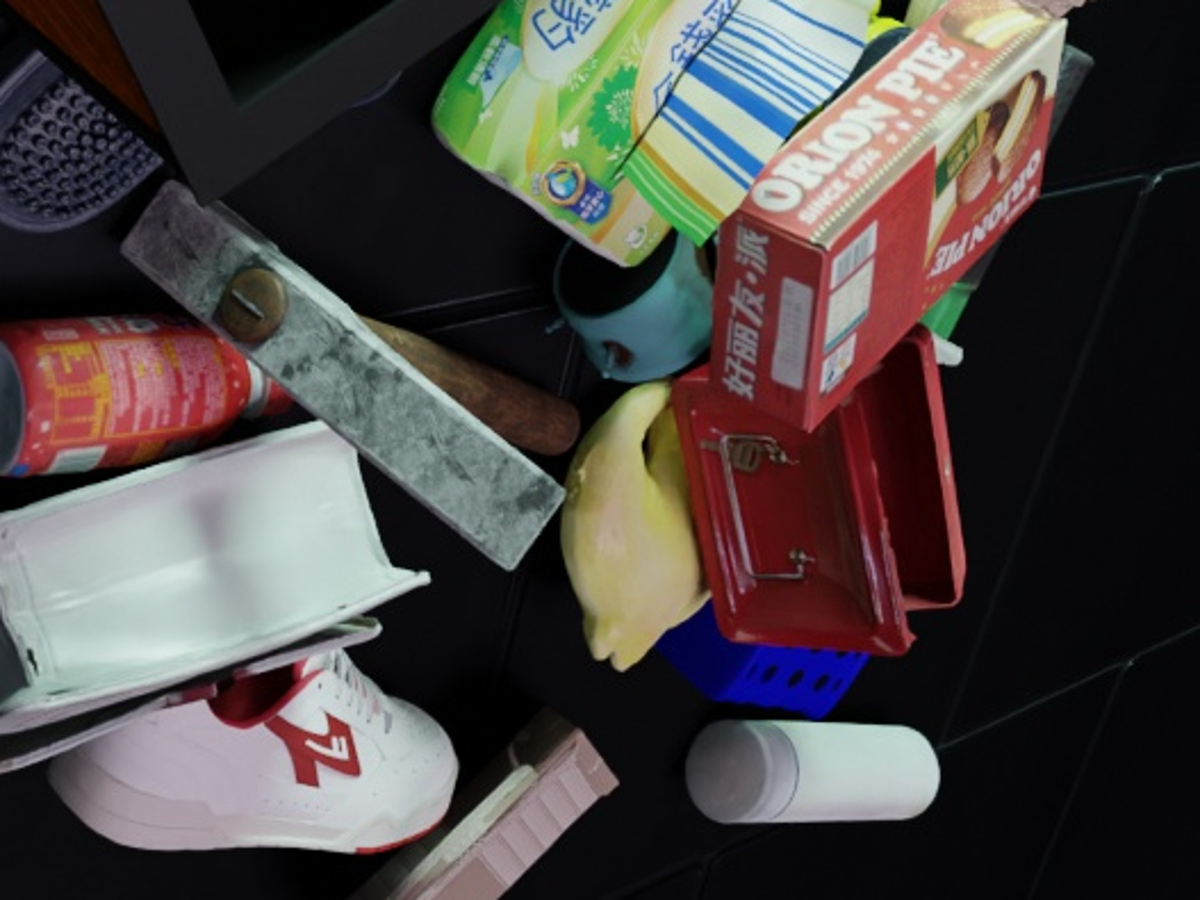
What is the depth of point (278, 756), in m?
0.966
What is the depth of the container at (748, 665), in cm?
125.6
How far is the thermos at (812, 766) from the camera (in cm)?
142.1
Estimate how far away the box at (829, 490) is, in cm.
113.0
